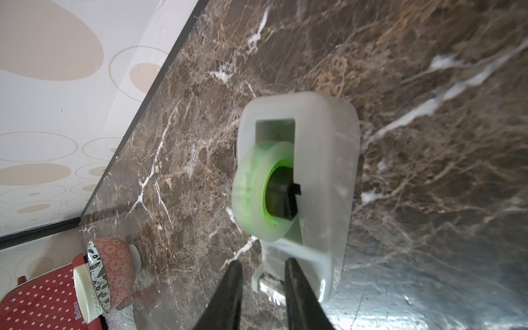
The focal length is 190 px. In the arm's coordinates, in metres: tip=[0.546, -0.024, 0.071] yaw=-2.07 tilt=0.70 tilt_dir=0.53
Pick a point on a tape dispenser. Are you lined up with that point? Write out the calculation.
Tape dispenser: pixel (322, 160)
Spot straight below the gripper: (286, 248)
Error right in the picture ≈ 0.026 m
Error up in the picture ≈ 0.054 m
Picture right, in the arm's axes = (cos(yaw), sin(yaw)) = (cos(-2.07), sin(-2.07)) = (-0.479, -0.878)
Picture up, in the arm's axes = (-sin(yaw), cos(yaw)) = (0.878, -0.479)
Move = error right · picture right + error up · picture up = 0.026 · (-0.479, -0.878) + 0.054 · (0.878, -0.479) = (0.035, -0.049) m
New position = tip + move = (0.546, -0.024) + (0.035, -0.049) = (0.581, -0.073) m
Distance to move = √(0.035² + (-0.049)²) = 0.060 m
Lined up (within 0.02 m)? 0.060 ≥ 0.02, so no
